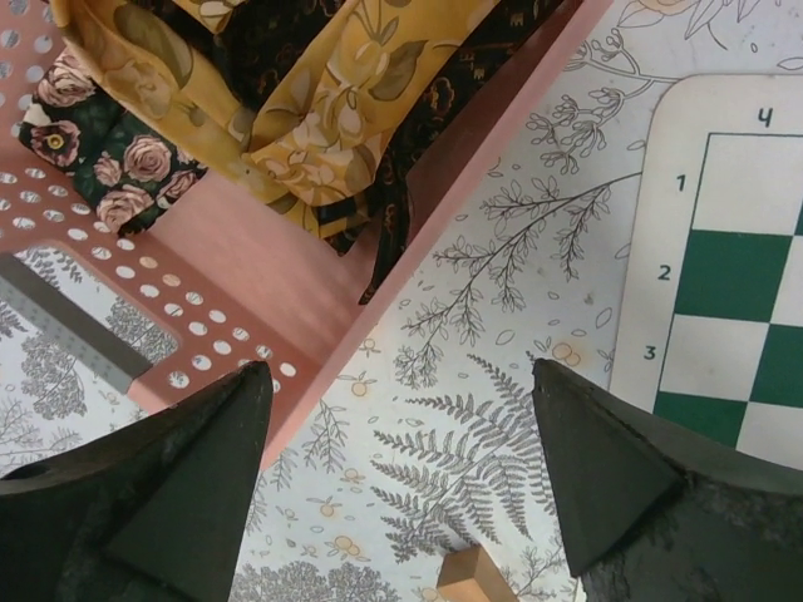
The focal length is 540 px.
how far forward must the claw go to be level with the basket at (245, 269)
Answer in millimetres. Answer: 113 millimetres forward.
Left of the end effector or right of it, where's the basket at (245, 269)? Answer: Easy: left.
